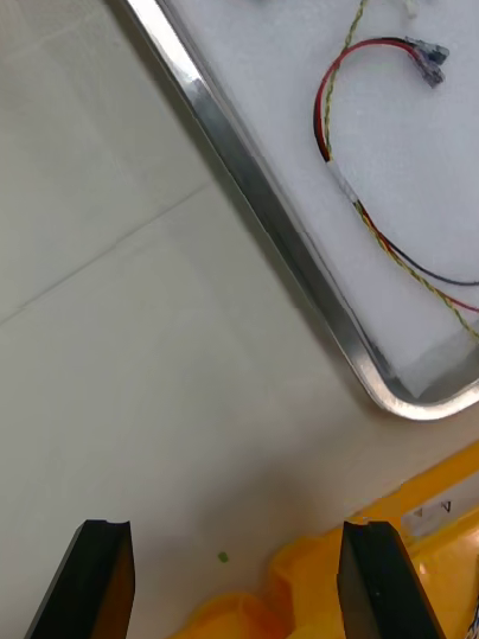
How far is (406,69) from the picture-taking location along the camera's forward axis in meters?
0.225

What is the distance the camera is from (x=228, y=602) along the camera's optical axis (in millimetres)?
291

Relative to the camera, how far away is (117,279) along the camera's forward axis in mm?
236

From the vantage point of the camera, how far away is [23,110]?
21.3cm

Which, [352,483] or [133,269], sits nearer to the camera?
[133,269]

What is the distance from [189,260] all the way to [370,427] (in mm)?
142

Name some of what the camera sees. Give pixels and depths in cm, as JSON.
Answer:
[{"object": "table", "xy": [107, 283], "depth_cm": 23.6}]

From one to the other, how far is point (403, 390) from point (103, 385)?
0.165 metres

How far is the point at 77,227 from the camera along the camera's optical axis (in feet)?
0.748

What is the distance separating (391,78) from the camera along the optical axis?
22.6 centimetres

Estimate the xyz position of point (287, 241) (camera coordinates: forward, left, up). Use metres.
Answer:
(0.227, -0.023, 0.038)

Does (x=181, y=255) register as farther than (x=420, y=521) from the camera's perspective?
No

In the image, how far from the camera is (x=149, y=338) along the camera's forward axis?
0.805ft

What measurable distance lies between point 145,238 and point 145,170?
0.033m

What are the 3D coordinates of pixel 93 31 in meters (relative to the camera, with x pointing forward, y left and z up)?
(0.210, 0.068, 0.133)

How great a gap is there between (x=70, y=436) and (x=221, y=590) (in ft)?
0.444

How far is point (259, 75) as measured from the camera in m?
0.222
